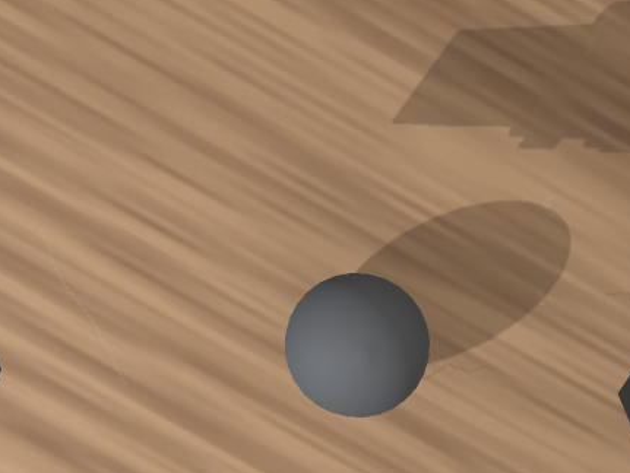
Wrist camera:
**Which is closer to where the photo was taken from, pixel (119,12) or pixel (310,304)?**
I'd say pixel (310,304).

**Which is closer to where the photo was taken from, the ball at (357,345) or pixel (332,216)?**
I'd say the ball at (357,345).

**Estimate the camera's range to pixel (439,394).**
15.6 cm or so.

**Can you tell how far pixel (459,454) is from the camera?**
It's roughly 15.5 cm from the lens.

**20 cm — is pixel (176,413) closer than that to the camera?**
yes

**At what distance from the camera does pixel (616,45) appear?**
15.9 cm, roughly.

